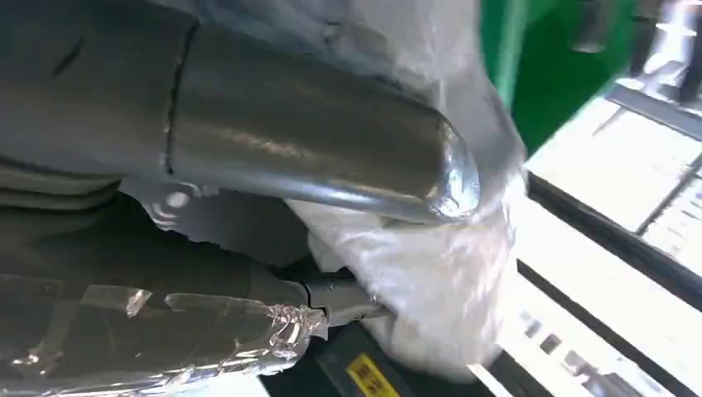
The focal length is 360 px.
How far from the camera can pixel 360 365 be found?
1.065 feet

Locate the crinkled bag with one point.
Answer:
(448, 274)

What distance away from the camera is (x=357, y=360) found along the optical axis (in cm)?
32.8
